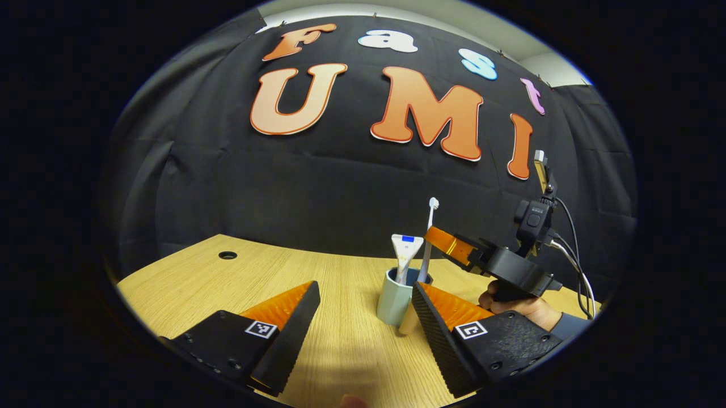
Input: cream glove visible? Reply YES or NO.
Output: NO
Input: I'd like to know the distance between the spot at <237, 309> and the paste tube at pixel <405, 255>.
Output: 33.7 centimeters
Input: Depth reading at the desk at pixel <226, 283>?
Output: 29.6 centimeters
